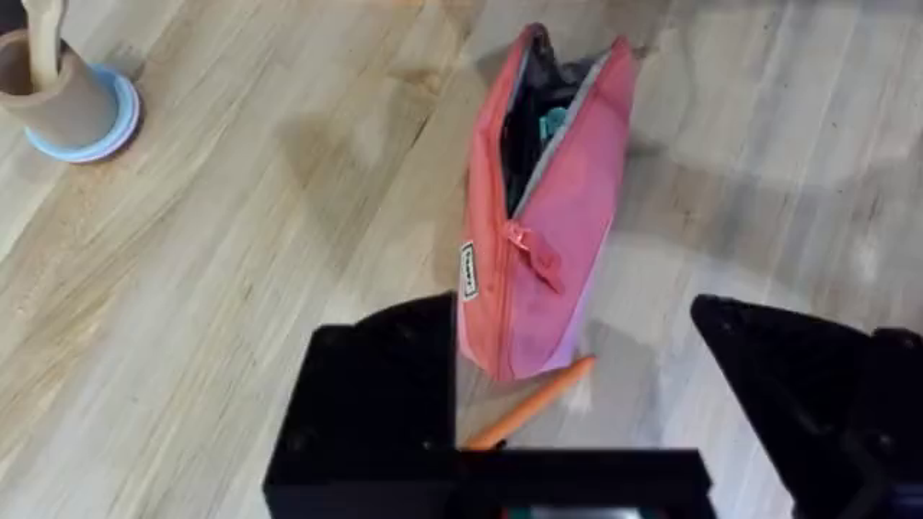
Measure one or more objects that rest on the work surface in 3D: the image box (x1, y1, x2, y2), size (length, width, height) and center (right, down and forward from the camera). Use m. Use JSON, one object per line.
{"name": "pink pencil case", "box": [457, 25, 635, 381], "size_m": [0.219, 0.097, 0.093], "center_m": [0.052, -0.034, 0.344]}

